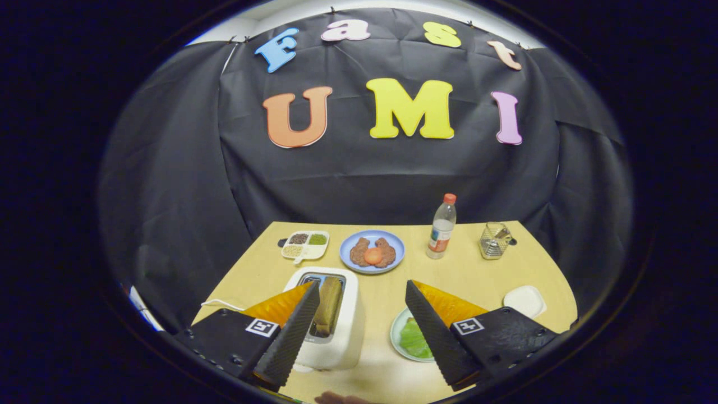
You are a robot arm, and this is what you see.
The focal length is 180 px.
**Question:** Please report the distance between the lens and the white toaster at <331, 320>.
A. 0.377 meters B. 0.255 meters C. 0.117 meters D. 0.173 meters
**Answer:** D.

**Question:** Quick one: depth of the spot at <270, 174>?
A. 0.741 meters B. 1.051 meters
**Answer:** A.

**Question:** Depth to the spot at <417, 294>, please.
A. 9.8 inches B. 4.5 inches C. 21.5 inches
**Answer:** B.

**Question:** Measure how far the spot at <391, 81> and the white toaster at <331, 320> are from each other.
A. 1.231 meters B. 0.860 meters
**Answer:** B.

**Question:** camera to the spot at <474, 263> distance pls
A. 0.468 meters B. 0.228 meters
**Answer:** A.

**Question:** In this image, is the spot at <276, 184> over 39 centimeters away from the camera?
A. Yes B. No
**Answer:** A.

